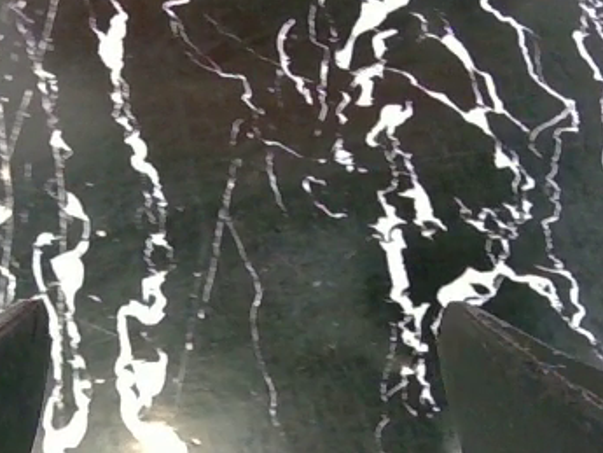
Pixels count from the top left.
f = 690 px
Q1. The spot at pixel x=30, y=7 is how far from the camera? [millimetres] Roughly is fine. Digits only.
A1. 332

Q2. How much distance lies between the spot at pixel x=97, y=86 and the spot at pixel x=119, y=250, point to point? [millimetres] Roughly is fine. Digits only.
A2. 81

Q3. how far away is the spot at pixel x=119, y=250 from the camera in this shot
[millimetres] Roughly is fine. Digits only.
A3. 304

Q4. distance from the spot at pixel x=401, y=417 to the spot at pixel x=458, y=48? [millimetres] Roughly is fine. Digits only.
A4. 154

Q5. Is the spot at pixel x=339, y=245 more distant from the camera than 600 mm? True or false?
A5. false

